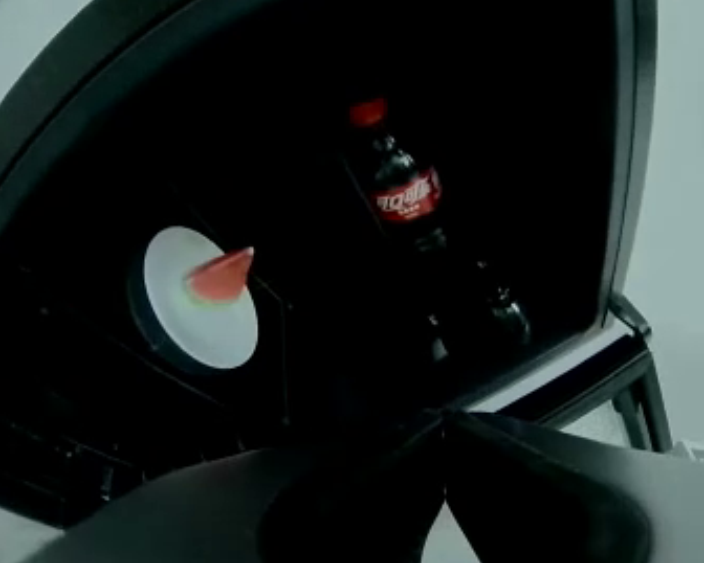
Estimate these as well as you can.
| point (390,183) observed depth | 242 millimetres |
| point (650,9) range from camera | 77 millimetres |
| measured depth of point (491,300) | 300 millimetres |
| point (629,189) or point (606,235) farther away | Point (606,235) |
